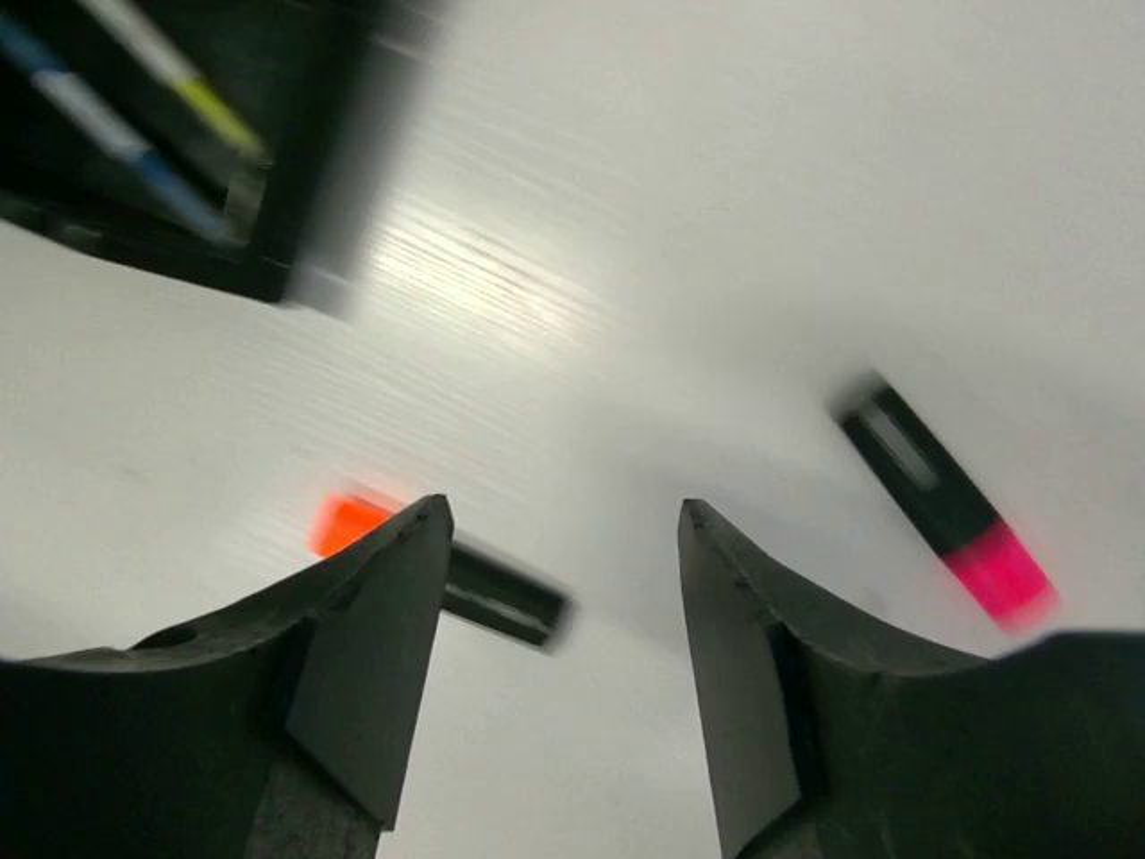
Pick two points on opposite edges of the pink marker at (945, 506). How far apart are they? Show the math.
Physical span ≈ 2.5 cm
Edges: (918, 529), (972, 485)
Apparent span = sqrt((972 - 918)^2 + (529 - 485)^2) = 70 px
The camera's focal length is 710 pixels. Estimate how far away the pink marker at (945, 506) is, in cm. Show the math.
Depth = focal length * physical span / apparent span = 710 * 2.5 / 70 = 25.4 cm
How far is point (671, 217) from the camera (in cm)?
26.8
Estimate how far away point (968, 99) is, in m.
0.255
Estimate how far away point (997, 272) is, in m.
0.261
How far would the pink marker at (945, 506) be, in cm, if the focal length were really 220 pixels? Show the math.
Depth = focal length * physical span / apparent span = 220 * 2.5 / 70 = 7.9 cm
